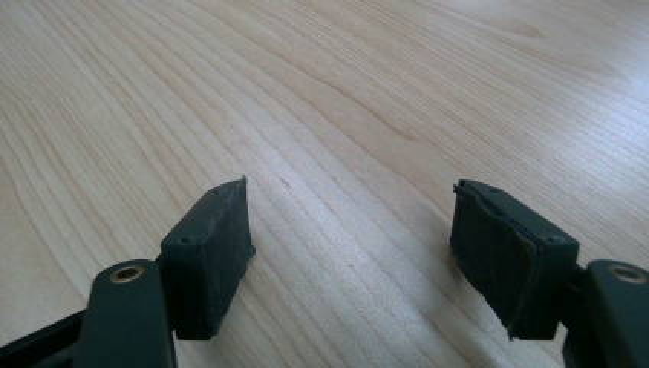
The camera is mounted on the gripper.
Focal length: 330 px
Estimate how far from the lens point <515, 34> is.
16 cm
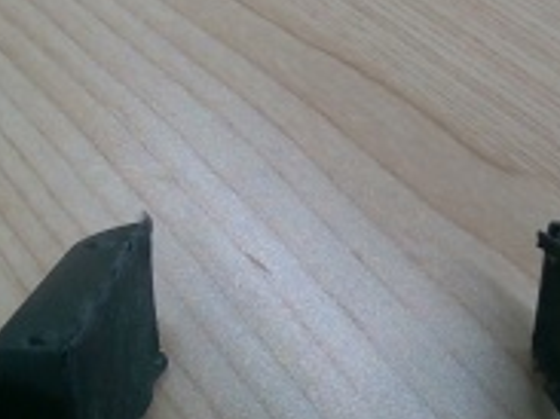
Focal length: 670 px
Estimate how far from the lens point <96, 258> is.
8 cm
